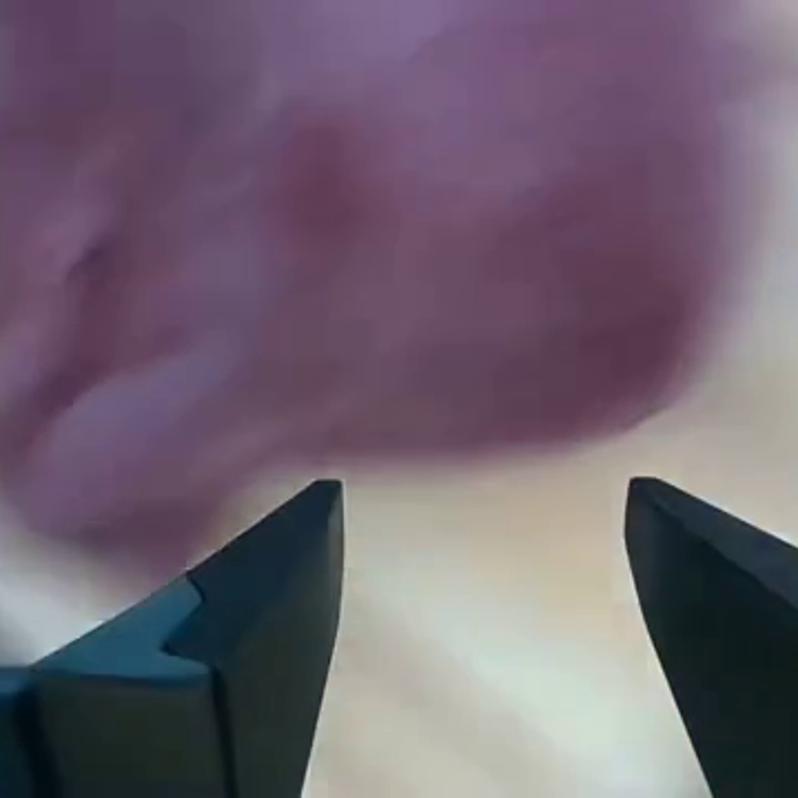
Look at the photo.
Give the along-axis distance from the fingertip plane to the cap seen at (x=349, y=247). [centimeters]
roughly 11.5 centimetres
In the end effector's frame, what is the left/right and up/down move toward the cap seen at (x=349, y=247)? [centimeters]
left by 3.3 centimetres and up by 2.4 centimetres
